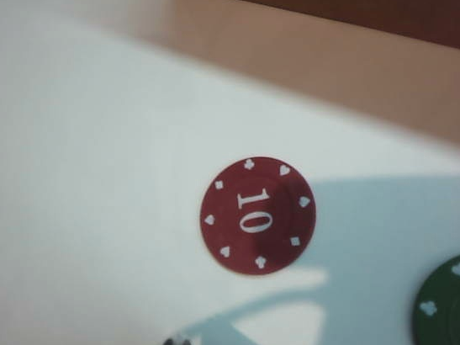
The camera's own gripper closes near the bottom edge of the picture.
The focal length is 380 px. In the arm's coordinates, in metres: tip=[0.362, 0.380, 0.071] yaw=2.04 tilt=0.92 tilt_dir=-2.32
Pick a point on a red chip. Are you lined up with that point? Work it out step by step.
Red chip: pixel (258, 214)
Where the gripper would land if it went straight down: (223, 334)
Offset right in the image ≈ 0.013 m
Offset up in the image ≈ 0.037 m
Image right, in the arm's axes = (cos(yaw), sin(yaw)) = (cos(2.04), sin(2.04)) = (-0.452, 0.892)
Image up, in the arm's axes = (-sin(yaw), cos(yaw)) = (-0.892, -0.452)
Move = offset right · image right + offset up · image up = 0.013 · (-0.452, 0.892) + 0.037 · (-0.892, -0.452) = (-0.039, -0.005) m
Goal = tip + move = (0.362, 0.380) + (-0.039, -0.005) = (0.323, 0.375) m
Length of the move = √((-0.039)² + (-0.005)²) = 0.039 m
Lined up (within 0.02 m)? 0.039 ≥ 0.02, so no
